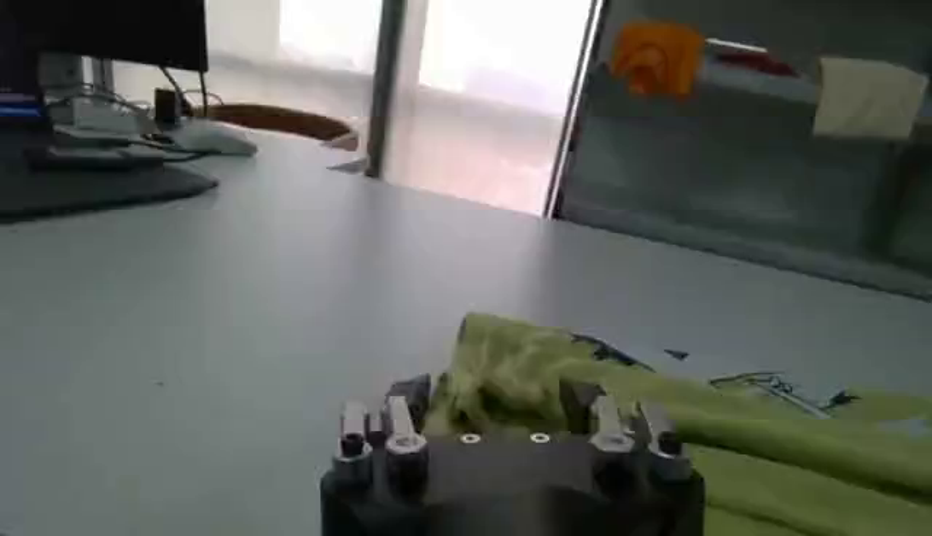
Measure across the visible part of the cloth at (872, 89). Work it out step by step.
Physical size ≈ 15.1 cm
Opposite edges: (868, 136), (875, 61)
Size in the image = √((875 - 868)² + (136 - 61)²) = 75 px
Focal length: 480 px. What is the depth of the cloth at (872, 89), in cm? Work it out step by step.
Depth = focal length × physical size / size in the image = 480 × 15.1 / 75 = 96.6 cm
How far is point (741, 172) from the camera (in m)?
1.420
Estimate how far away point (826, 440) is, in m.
0.219
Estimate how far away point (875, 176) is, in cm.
136.4
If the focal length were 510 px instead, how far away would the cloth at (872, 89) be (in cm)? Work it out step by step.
Depth = focal length × physical size / size in the image = 510 × 15.1 / 75 = 102.7 cm
